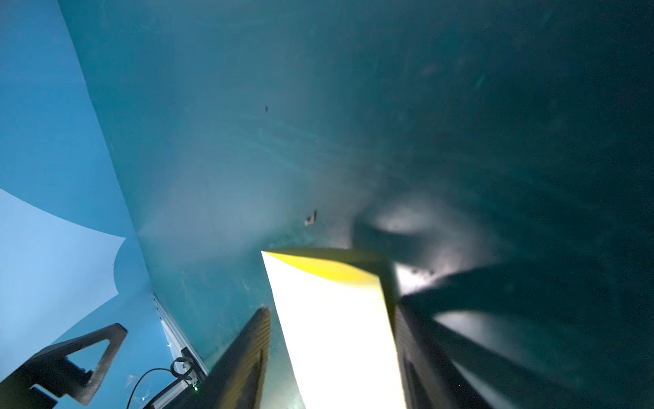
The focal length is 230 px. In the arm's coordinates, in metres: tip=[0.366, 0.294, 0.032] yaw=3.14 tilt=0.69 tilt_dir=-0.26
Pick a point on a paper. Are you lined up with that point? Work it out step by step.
Paper: pixel (335, 335)
Spot straight below the gripper: (344, 300)
Gap right in the image ≈ -0.007 m
Gap up in the image ≈ -0.026 m
Image right, in the arm's axes = (cos(yaw), sin(yaw)) = (cos(3.14), sin(3.14)) = (-1.000, 0.002)
Image up, in the arm's axes = (-sin(yaw), cos(yaw)) = (-0.002, -1.000)
Move = gap right * image right + gap up * image up = -0.007 * (-1.000, 0.002) + (-0.026) * (-0.002, -1.000) = (0.007, 0.026) m
New position = tip + move = (0.366, 0.294) + (0.007, 0.026) = (0.373, 0.320) m
Length of the move = sqrt(0.007^2 + 0.026^2) = 0.027 m
Lined up (within 0.02 m)? 0.027 >= 0.02, so no
